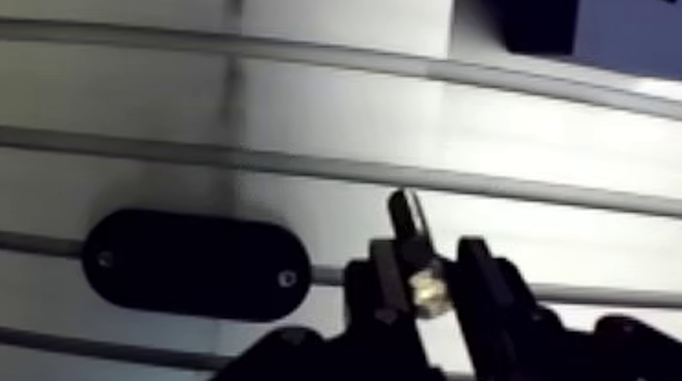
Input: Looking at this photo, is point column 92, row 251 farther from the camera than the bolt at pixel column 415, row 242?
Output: Yes
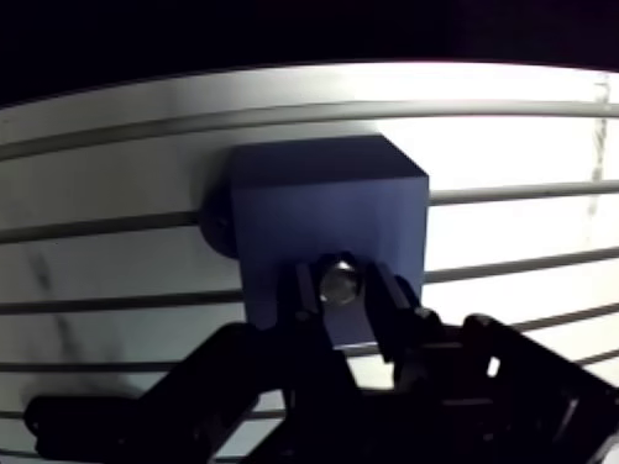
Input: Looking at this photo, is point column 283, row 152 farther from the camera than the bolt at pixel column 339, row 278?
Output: Yes
